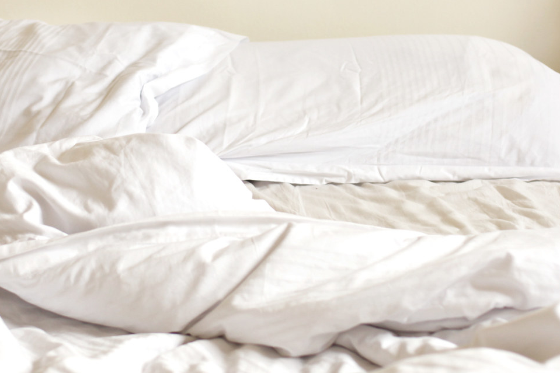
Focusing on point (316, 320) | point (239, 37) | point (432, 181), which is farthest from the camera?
point (239, 37)

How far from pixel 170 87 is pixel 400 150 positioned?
43cm

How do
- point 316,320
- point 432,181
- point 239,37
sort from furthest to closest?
point 239,37, point 432,181, point 316,320

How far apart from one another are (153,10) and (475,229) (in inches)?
37.8

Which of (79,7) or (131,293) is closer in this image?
(131,293)

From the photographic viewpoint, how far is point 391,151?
150cm

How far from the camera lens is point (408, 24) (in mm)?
1909

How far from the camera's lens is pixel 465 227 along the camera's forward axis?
1250mm

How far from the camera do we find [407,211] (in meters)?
1.33

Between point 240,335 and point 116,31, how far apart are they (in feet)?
2.95

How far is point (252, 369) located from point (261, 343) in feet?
0.14

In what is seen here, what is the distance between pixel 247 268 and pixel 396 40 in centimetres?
88

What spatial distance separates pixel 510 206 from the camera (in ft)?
4.43

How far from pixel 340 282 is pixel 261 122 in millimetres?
655

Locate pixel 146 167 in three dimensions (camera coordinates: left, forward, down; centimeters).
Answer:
(16, 100, -2)

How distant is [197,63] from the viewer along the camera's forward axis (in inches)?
63.2

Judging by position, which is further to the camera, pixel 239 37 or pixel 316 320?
pixel 239 37

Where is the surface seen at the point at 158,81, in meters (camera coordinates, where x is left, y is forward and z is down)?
(0.22, 1.52, -0.19)

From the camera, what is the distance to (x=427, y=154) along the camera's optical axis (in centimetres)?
151

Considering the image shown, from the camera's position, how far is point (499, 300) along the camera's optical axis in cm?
87

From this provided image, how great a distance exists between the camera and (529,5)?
190cm

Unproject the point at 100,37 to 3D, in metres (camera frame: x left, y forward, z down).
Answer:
(0.35, 1.59, -0.29)

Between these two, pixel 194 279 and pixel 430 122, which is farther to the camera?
pixel 430 122
